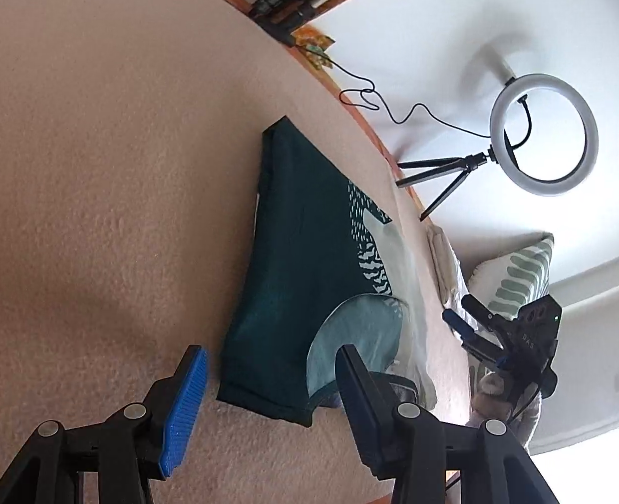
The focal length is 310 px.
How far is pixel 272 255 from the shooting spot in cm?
16.4

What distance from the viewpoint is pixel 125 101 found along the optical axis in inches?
4.86

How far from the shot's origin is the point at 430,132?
1.838 ft

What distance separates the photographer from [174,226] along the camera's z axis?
127 mm

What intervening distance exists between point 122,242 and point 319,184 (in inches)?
6.13

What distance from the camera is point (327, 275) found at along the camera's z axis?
0.196m

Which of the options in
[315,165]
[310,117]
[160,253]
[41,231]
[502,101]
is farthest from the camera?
[502,101]

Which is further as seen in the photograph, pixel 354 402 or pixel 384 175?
pixel 384 175

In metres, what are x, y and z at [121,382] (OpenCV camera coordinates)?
(-0.064, 0.044, 0.084)

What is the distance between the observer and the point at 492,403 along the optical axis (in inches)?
10.47

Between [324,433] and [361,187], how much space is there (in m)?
0.267

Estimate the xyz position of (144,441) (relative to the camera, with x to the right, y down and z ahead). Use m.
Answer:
(-0.040, 0.048, 0.058)

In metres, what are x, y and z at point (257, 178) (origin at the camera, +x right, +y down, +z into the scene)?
(-0.033, -0.048, 0.195)

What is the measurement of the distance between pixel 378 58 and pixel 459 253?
704 millimetres

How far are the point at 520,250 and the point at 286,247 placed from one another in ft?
3.233

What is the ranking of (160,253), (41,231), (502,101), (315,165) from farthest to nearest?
(502,101), (315,165), (160,253), (41,231)

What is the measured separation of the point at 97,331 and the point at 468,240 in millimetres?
979

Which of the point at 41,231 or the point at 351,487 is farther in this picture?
the point at 351,487

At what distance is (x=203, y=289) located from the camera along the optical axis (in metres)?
0.129

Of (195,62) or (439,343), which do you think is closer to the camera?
(195,62)

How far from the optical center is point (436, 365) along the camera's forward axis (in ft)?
1.290

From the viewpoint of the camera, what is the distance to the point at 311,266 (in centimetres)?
18.9

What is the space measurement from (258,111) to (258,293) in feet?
0.514
